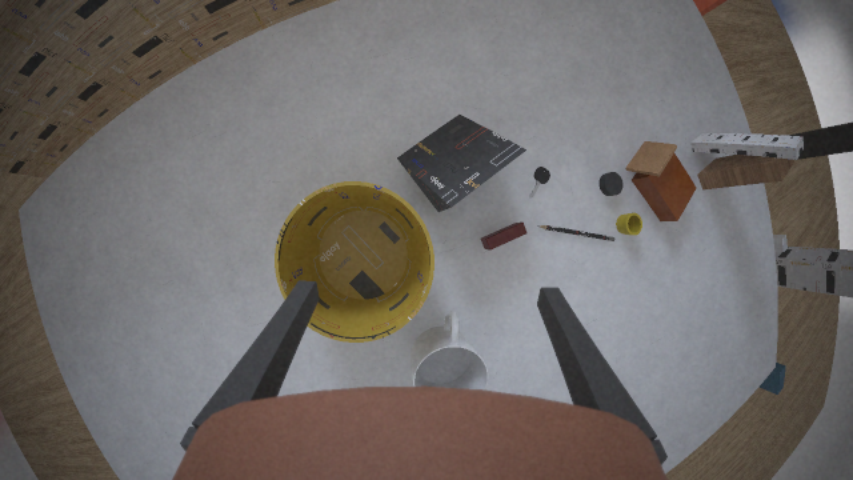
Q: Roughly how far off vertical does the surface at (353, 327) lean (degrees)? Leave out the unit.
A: 3
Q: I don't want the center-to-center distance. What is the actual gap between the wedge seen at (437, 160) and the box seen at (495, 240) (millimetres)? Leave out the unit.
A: 67
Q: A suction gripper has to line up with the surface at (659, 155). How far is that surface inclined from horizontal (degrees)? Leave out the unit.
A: 69
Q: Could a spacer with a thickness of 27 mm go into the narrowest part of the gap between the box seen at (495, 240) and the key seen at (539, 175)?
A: Yes.
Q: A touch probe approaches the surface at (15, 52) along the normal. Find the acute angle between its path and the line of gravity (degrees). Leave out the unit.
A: 90
